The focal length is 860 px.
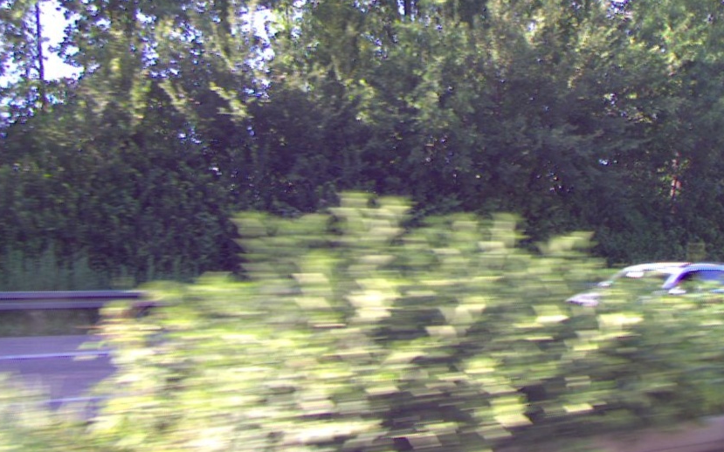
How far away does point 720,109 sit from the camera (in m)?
26.7

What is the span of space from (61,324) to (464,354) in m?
13.9

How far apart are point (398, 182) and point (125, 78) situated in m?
7.26

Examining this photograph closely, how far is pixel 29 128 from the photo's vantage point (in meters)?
21.2

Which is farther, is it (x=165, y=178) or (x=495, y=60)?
(x=495, y=60)

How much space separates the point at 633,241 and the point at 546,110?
206 inches

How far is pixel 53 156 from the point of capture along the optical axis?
21.4m

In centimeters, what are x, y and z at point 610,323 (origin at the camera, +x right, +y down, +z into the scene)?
(87, 33, 303)

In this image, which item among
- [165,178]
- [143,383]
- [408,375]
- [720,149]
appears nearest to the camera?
[408,375]

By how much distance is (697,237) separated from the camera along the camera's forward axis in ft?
93.9

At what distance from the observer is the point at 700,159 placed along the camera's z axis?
94.3 ft

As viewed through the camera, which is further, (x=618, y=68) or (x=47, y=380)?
(x=618, y=68)

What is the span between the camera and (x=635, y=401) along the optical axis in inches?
131

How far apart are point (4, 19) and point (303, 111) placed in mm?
7297

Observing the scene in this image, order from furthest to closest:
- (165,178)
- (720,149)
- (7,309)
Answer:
(720,149) > (165,178) > (7,309)

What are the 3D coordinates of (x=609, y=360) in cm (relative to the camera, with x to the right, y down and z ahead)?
(88, 46, 307)

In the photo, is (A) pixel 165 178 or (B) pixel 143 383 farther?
(A) pixel 165 178

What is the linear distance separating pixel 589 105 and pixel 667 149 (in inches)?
107

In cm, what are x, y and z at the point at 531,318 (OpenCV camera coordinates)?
(57, 30, 289)

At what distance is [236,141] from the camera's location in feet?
67.8

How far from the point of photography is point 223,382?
10.4 m

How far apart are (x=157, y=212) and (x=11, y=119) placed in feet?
17.1

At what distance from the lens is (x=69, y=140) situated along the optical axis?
1821 centimetres
